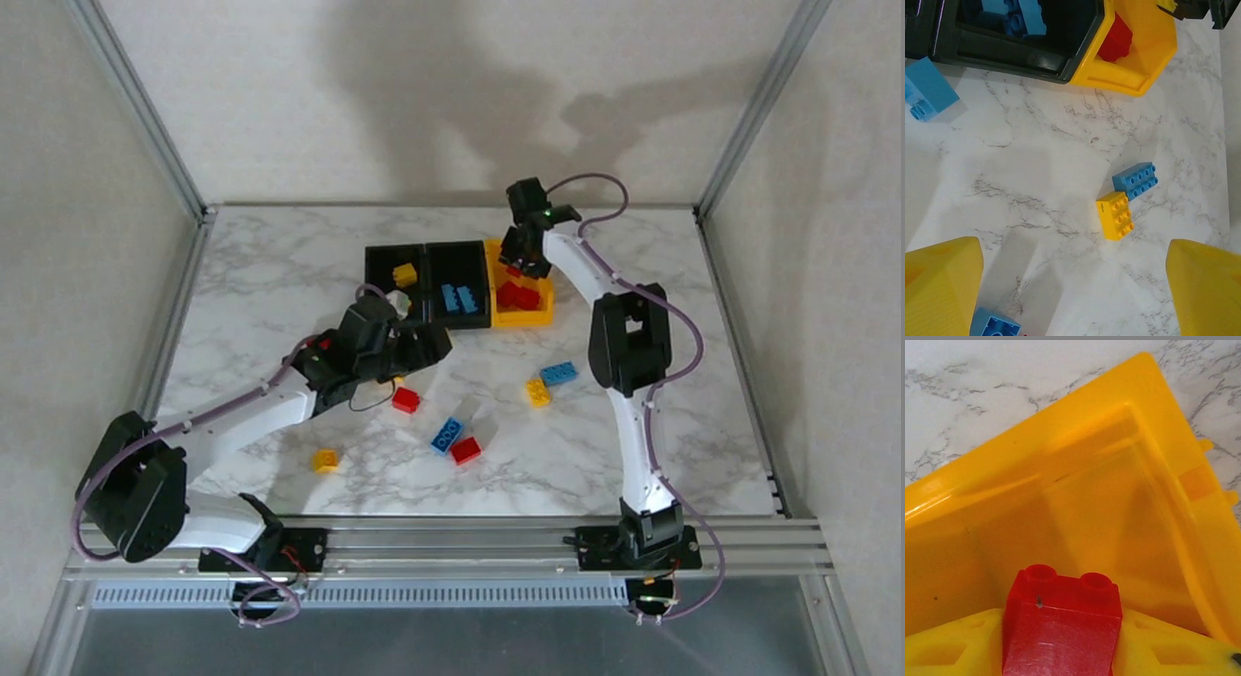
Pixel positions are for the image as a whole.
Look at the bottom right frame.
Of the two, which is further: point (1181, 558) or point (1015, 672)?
point (1181, 558)

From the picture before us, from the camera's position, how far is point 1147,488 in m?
0.146

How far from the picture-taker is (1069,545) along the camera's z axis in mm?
155

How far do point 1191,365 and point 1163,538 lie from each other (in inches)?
3.25

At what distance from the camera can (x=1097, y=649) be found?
0.082 m

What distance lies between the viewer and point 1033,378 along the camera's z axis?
158mm

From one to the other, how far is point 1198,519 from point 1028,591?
50 mm

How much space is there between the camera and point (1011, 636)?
0.081 metres

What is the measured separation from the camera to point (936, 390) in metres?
0.169

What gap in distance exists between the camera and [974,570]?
0.486 ft

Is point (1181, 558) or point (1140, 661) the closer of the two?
point (1140, 661)

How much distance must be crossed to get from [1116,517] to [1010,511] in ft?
0.183

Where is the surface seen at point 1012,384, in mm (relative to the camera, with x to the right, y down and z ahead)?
(-33, -67, 160)

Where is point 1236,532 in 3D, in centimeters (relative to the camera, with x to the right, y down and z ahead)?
(4.2, 0.6, 7.8)

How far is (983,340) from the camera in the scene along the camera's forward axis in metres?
0.162

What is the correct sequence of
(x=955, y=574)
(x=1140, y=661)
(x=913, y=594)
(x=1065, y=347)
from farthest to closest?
(x=1065, y=347) > (x=955, y=574) > (x=913, y=594) > (x=1140, y=661)

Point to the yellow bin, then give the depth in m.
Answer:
(989,477), 0.085 m

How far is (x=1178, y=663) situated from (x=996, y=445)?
7.3cm
